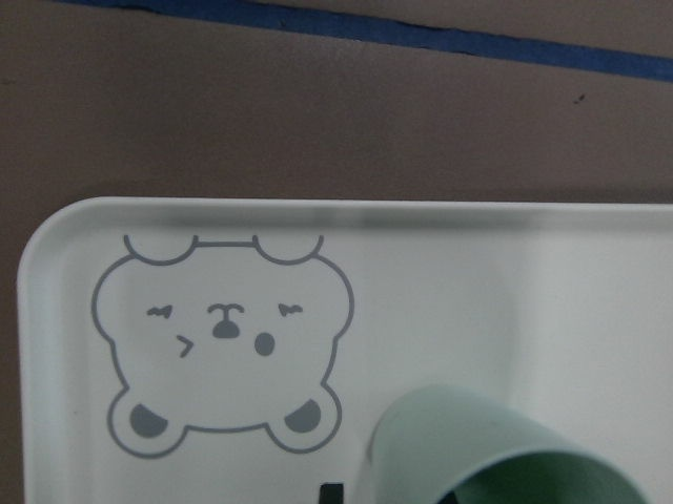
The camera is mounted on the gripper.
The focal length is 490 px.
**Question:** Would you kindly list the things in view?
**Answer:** A white tray with a bear drawing, a pale green cup-like object, a strip of blue tape, a brownish surface and a small dark object at the bottom edge.

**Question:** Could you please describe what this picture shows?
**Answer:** A white tray printed with a grey cartoon bear, seen upside down, sits on a brownish surface with a pale green cup-like object on it and a strip of blue tape beyond.

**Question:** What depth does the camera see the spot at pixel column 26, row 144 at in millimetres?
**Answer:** 188 millimeters

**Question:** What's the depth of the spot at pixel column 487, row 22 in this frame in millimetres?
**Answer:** 203 millimeters

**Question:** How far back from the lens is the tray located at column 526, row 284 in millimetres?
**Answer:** 207 millimeters

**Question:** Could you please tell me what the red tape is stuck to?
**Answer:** The tape is blue, on a brownish surface.

